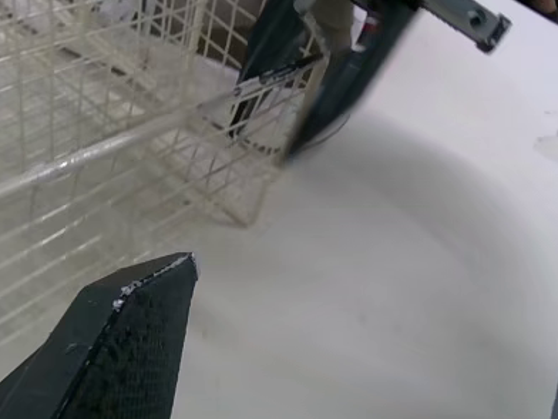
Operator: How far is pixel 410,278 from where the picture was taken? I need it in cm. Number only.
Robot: 27.9
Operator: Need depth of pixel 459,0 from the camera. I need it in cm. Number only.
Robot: 21.9
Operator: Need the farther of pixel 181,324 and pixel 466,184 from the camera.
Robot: pixel 466,184
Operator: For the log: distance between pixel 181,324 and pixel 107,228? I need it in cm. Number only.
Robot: 16.0
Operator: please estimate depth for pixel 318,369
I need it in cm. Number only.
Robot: 22.8
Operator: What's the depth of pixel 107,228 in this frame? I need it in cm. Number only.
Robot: 24.7
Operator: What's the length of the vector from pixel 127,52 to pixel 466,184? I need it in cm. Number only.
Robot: 21.7
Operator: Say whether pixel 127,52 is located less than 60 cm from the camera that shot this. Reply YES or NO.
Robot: YES.
